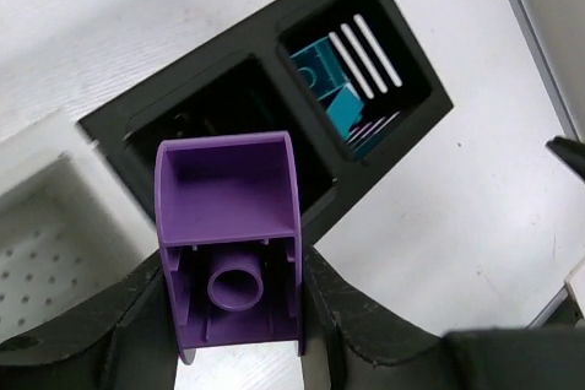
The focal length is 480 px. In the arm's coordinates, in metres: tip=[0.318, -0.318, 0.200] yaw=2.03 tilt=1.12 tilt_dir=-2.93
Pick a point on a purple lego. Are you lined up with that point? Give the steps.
Purple lego: pixel (227, 211)
Where the gripper would land if lowered straight down: (238, 253)
Gap right in the image ≈ -0.015 m
Gap up in the image ≈ 0.008 m
Image right, in the arm's axes = (cos(yaw), sin(yaw)) = (cos(2.03), sin(2.03)) = (-0.443, 0.896)
Image up, in the arm's axes = (-sin(yaw), cos(yaw)) = (-0.896, -0.443)
Move = gap right · image right + gap up · image up = -0.015 · (-0.443, 0.896) + 0.008 · (-0.896, -0.443) = (-0.001, -0.017) m
New position = tip + move = (0.318, -0.318) + (-0.001, -0.017) = (0.317, -0.335) m
Distance to move = √((-0.001)² + (-0.017)²) = 0.017 m
Lined up (within 0.02 m)? 0.017 < 0.02, so yes
